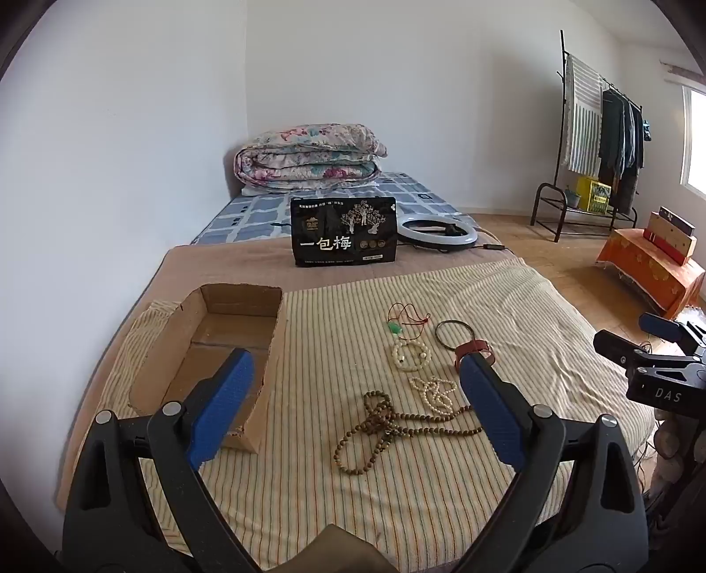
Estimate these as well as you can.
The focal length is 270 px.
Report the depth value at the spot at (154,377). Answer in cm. Approx. 27.8 cm
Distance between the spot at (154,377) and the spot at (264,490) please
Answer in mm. Approx. 210 mm
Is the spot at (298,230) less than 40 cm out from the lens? No
